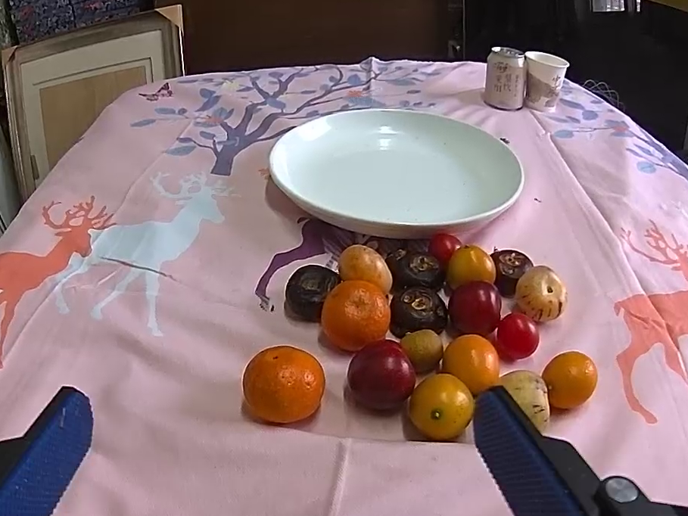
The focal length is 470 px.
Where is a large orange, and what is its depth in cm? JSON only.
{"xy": [281, 380], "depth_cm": 24.8}
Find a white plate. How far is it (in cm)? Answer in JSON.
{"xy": [374, 172], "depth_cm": 47.9}
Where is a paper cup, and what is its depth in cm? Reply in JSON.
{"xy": [546, 69], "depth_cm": 57.6}
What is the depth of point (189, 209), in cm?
45.2
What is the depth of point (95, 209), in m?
0.471
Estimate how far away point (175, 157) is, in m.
0.553
